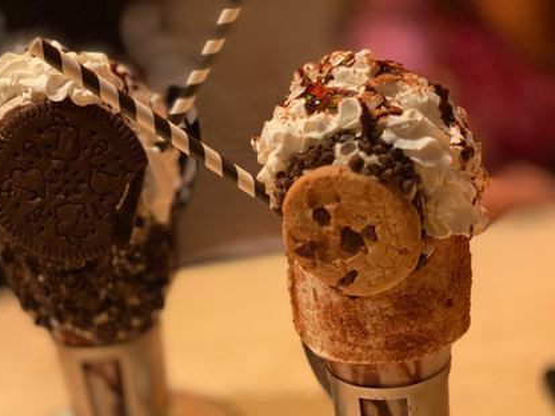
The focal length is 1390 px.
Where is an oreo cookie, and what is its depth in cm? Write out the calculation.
Pixel: (63, 180)
Endpoints: (4, 116), (122, 242)
Apparent span = √((122 − 4)² + (242 − 116)²) = 173 px
Physical span ≈ 10.0 cm
Distance = focal length × physical span / apparent span = 1390 × 10.0 / 173 = 80.3 cm
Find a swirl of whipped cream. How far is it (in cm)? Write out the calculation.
Pixel: (387, 122)
Endpoints: (291, 95), (486, 180)
Apparent span = √((486 − 291)² + (180 − 95)²) = 213 px
Physical span ≈ 11.3 cm
Distance = focal length × physical span / apparent span = 1390 × 11.3 / 213 = 73.7 cm
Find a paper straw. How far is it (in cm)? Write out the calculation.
Pixel: (144, 116)
Endpoints: (32, 44), (267, 196)
Apparent span = √((267 − 32)² + (196 − 44)²) = 280 px
Physical span ≈ 15.4 cm
Distance = focal length × physical span / apparent span = 1390 × 15.4 / 280 = 76.5 cm
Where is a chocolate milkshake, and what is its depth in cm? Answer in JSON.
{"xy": [379, 263], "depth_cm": 72.5}
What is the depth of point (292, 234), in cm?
73.2
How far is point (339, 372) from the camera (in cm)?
79.7
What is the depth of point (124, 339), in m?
0.918
